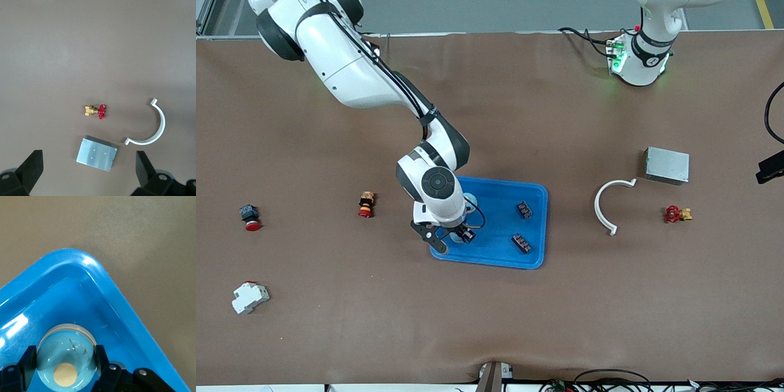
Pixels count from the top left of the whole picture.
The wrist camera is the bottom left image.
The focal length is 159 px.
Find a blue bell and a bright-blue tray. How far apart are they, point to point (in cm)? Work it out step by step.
Blue bell: pixel (65, 353), depth ≈ 12.8 cm
Bright-blue tray: pixel (79, 257), depth ≈ 13.2 cm
Offset in the image plane ≈ 8.0 cm
Depth offset = 13.2 − 12.8 = 0.4 cm
Distance = √(offset in the image plane² + depth offset²) = √(8.0² + 0.4²) = 8.0 cm
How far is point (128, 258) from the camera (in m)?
0.162
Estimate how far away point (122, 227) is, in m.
0.159
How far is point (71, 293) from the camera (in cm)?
16.6
